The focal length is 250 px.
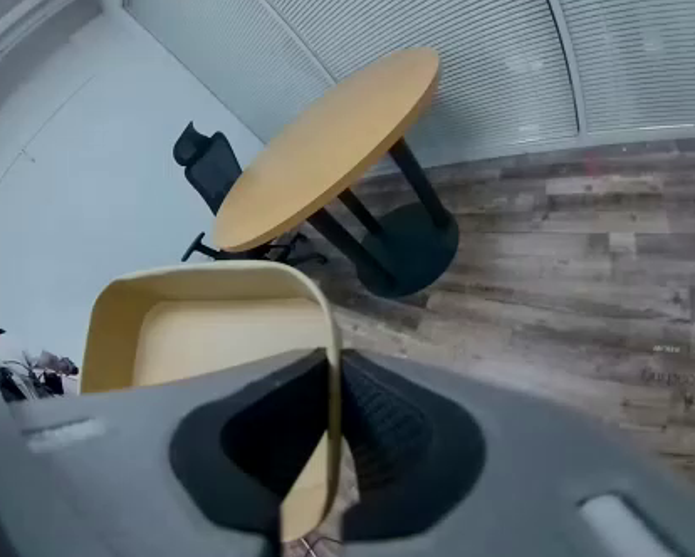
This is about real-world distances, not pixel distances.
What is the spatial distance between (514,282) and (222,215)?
1.182 metres

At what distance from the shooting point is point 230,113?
182.6 centimetres

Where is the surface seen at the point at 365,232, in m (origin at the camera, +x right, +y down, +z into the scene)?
(0.117, -0.296, 1.630)

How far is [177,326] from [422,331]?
1028mm

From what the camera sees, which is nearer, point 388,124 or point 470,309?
point 388,124

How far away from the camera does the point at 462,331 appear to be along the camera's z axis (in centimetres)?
96.9

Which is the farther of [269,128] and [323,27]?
[269,128]

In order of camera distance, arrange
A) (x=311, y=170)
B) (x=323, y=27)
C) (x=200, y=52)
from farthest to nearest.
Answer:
1. (x=200, y=52)
2. (x=323, y=27)
3. (x=311, y=170)

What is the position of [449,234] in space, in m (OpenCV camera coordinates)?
(0.494, -0.203, 1.183)

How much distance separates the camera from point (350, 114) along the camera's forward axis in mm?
649

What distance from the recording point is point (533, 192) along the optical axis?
1014 millimetres

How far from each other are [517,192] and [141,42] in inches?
117.42

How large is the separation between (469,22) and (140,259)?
269.2 cm

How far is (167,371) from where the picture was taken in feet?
0.511

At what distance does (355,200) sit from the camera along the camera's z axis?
4.333 feet

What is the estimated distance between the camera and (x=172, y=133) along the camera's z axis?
1.614 m

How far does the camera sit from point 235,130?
190.5cm

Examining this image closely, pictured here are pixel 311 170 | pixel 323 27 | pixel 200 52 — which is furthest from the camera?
pixel 200 52

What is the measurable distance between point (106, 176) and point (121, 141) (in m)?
0.317

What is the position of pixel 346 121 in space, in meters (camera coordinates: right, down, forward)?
(0.004, -0.445, 0.637)

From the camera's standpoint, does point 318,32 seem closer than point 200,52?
Yes

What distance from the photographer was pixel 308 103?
4.703ft

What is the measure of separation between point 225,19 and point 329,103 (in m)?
1.076
